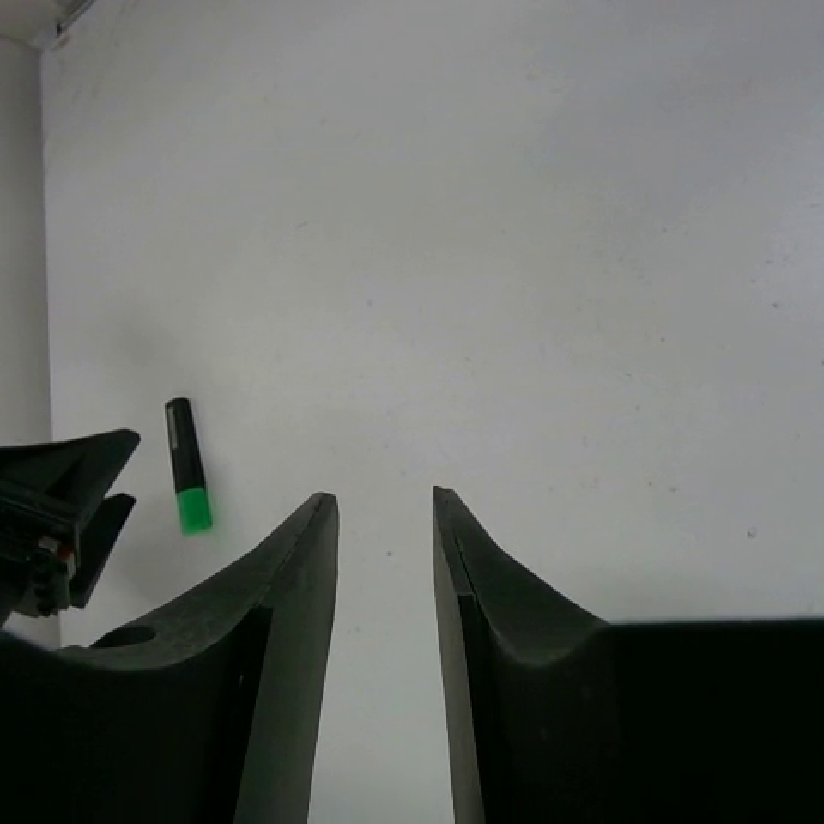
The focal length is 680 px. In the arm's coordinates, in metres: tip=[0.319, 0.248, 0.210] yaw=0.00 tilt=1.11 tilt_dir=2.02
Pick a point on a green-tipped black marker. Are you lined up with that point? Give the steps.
Green-tipped black marker: at (193, 505)
Where the gripper would land if lowered vertically: (682, 481)
Offset right in the picture ≈ -0.348 m
Offset up in the picture ≈ -0.022 m
Picture right, in the arm's axes = (cos(yaw), sin(yaw)) = (cos(0.00), sin(0.00)) = (1.000, 0.000)
Picture up, in the arm's axes = (-sin(yaw), cos(yaw)) = (0.000, 1.000)
Move = offset right * picture right + offset up * picture up = -0.348 * (1.000, 0.000) + (-0.022) * (0.000, 1.000) = (-0.348, -0.022) m
Target = tip + move = (0.319, 0.248) + (-0.348, -0.022) = (-0.029, 0.226) m
Length of the move = sqrt((-0.348)^2 + (-0.022)^2) = 0.349 m
Lined up (within 0.02 m)? 0.349 >= 0.02, so no
